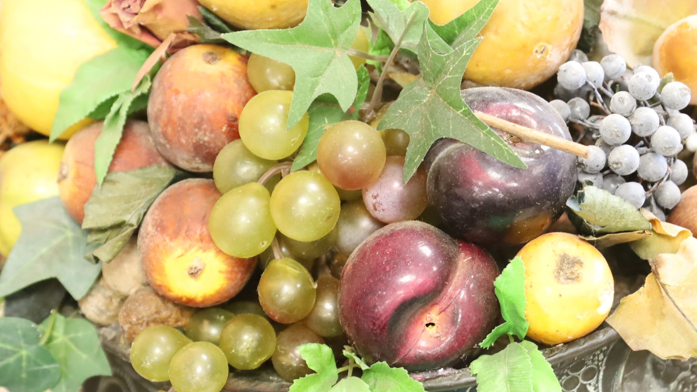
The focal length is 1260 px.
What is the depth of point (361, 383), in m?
0.417
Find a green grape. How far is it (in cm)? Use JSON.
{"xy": [242, 222], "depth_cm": 43.7}
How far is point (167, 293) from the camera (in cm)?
46.6
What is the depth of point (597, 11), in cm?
49.9
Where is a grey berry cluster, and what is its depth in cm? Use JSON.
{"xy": [628, 128], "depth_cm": 43.9}
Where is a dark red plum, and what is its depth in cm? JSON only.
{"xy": [417, 297], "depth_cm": 41.7}
